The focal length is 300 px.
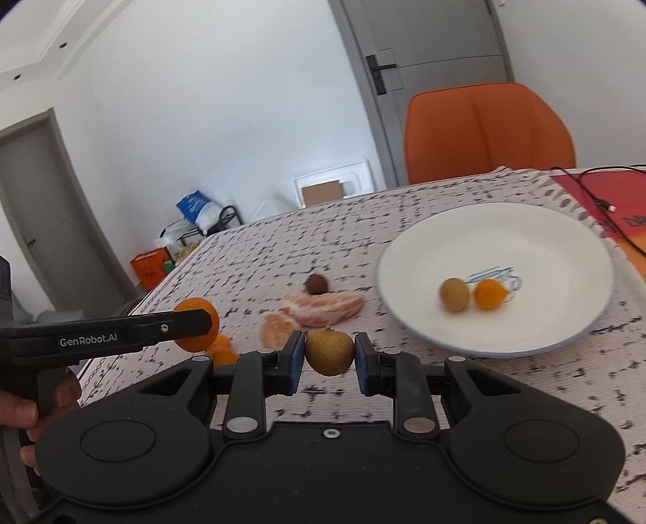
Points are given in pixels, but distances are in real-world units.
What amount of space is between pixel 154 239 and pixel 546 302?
2.69m

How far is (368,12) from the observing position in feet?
3.87

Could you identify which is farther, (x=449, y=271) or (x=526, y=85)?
(x=526, y=85)

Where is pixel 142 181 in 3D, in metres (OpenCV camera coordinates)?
(-1.493, -0.668, 1.977)

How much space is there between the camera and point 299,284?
0.34 meters

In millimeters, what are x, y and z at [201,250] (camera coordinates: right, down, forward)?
(-265, -31, 572)

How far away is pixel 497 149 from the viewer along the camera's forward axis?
671 millimetres

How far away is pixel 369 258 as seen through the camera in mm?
346

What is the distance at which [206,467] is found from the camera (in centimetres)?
4.2

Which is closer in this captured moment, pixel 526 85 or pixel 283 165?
pixel 526 85

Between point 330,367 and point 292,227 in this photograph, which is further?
point 292,227

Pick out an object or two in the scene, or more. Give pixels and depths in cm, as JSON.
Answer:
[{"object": "small brown-yellow fruit", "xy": [329, 351], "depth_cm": 12.0}, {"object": "brown fruit", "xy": [454, 294], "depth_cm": 22.1}, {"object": "white plate", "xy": [525, 226], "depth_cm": 26.1}, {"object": "small orange fruit", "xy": [489, 293], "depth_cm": 21.0}, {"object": "dark round fruit", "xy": [317, 283], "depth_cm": 30.9}]

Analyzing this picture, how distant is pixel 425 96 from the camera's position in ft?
2.20

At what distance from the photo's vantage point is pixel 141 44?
1.37m

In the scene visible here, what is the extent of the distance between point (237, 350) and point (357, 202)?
340 mm

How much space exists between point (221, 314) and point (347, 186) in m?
1.53

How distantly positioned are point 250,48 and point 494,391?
1.94 m

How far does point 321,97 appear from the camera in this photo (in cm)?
151.6
